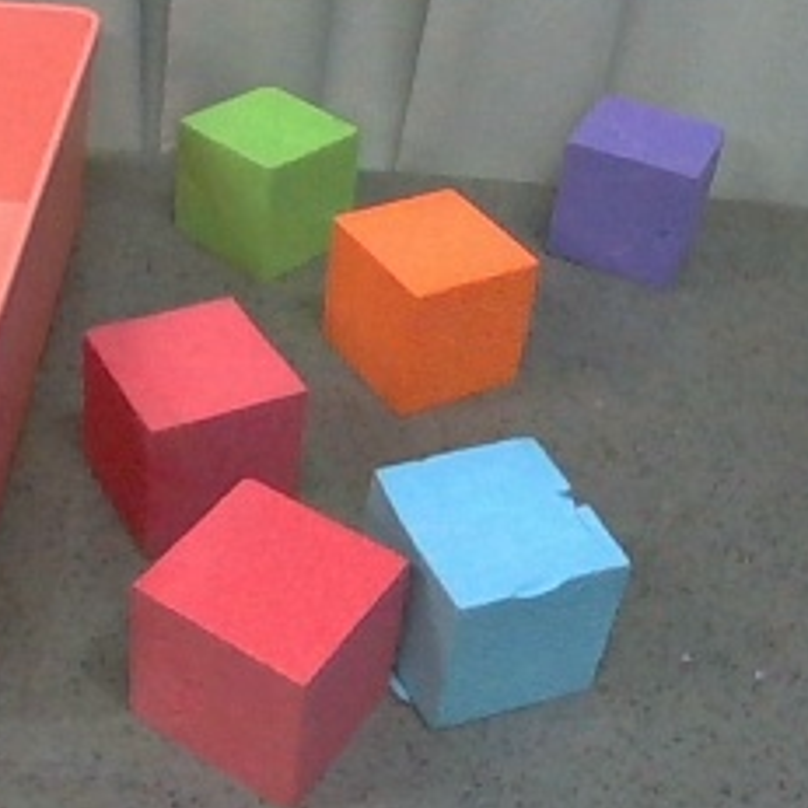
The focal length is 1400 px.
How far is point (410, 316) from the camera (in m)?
0.53
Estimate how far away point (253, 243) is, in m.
0.63
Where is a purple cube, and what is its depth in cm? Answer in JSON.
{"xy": [638, 162], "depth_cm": 62.8}
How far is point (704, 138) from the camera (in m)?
0.65
